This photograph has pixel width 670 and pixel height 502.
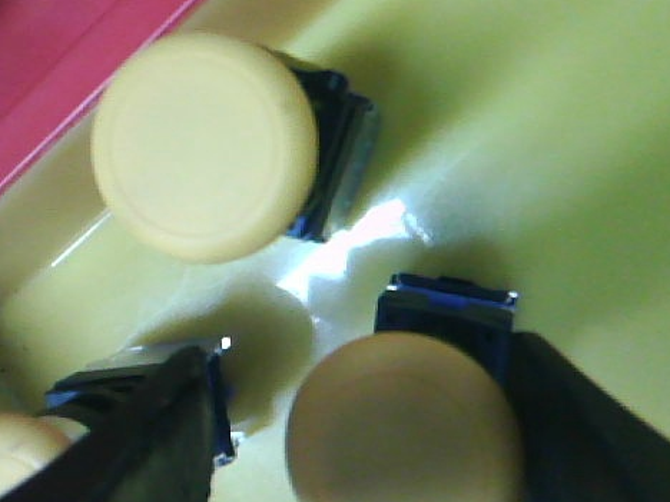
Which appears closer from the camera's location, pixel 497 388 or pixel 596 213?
pixel 497 388

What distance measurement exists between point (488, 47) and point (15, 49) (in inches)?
5.33

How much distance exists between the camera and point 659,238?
0.17 metres

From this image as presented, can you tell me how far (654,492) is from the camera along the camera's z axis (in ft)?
0.24

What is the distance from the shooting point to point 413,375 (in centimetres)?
10.3

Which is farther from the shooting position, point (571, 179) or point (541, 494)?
point (571, 179)

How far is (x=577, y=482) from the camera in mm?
86

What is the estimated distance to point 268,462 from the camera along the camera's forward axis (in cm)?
20.2

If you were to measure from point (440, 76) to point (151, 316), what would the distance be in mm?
106

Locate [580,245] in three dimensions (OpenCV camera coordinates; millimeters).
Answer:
(62, -1, 176)

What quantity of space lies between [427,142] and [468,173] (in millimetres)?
14

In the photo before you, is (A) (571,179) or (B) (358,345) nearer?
(B) (358,345)

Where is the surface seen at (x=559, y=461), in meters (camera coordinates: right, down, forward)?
(0.029, 0.027, 0.092)

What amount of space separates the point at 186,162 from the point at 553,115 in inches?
3.95

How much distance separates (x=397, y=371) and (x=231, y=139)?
0.04m

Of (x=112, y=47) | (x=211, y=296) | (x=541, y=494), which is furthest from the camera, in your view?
(x=211, y=296)

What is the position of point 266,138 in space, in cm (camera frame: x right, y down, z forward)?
(-1.1, -1.8, 11.3)

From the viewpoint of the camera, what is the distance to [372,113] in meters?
0.17

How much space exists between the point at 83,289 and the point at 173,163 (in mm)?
107

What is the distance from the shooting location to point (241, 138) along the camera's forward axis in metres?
0.11

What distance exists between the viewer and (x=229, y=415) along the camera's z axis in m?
0.20

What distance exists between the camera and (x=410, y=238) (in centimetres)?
18.6

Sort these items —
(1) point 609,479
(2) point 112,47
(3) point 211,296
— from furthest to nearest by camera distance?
(3) point 211,296 → (2) point 112,47 → (1) point 609,479
